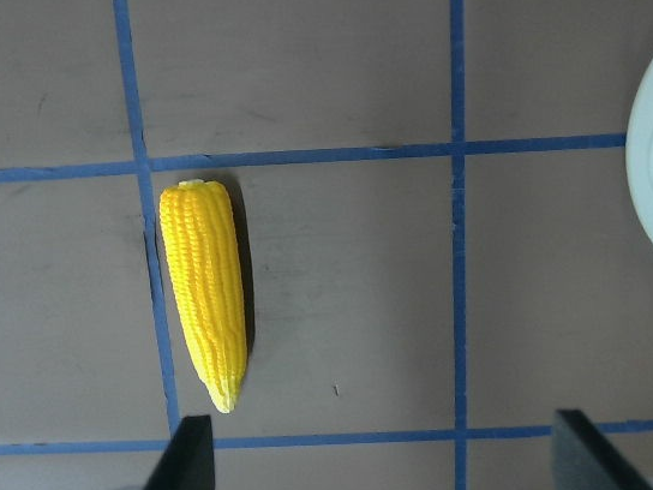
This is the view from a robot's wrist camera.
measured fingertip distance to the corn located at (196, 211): 26 cm
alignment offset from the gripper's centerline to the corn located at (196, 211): left 11 cm / up 4 cm
